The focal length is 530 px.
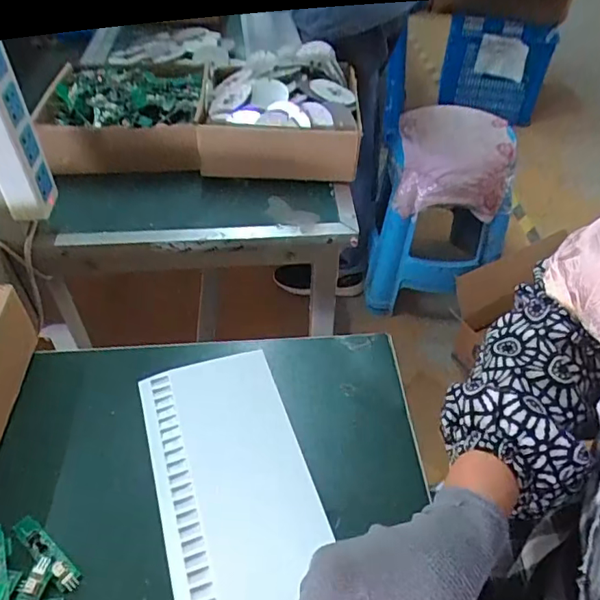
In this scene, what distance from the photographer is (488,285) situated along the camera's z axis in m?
1.397

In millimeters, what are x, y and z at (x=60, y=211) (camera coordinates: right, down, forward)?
(-277, -102, 607)

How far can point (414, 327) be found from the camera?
4.870 ft

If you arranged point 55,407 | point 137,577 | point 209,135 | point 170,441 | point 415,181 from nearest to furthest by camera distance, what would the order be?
point 137,577 → point 170,441 → point 55,407 → point 209,135 → point 415,181

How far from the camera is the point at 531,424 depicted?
0.322m

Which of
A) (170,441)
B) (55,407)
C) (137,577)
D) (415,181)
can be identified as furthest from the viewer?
(415,181)

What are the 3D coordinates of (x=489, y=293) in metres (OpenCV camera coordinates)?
(0.507, -0.017, 1.406)

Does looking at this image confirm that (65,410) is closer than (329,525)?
No

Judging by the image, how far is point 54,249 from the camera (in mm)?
579

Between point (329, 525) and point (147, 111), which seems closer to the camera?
point (329, 525)

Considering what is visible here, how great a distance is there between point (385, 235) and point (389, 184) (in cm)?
15.6

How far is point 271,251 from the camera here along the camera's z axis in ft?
2.000

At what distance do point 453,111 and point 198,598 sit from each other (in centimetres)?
129.2

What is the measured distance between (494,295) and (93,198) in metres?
1.103

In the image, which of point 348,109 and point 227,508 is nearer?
point 227,508

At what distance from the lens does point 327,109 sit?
63.7 cm

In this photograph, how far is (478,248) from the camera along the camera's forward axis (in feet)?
4.561

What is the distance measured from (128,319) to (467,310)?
3.173 ft

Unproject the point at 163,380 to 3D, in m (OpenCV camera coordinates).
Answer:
(-0.115, 0.068, 0.444)

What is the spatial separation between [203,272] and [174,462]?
0.949ft

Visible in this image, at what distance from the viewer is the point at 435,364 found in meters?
1.435

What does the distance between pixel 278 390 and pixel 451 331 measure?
111.0 centimetres

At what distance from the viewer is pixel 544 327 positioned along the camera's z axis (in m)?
0.374
